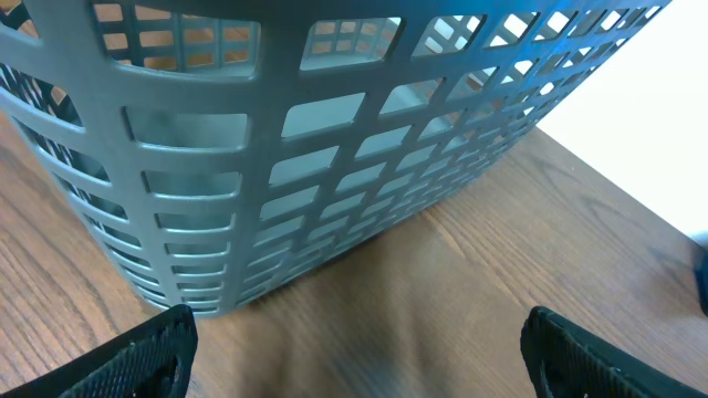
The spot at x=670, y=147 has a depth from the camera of 0.508 m.
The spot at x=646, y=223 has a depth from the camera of 0.520 m.
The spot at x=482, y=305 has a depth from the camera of 0.336 m.
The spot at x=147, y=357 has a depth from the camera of 0.075 m.
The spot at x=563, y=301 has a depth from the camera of 0.373 m.
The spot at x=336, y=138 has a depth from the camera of 0.114 m.
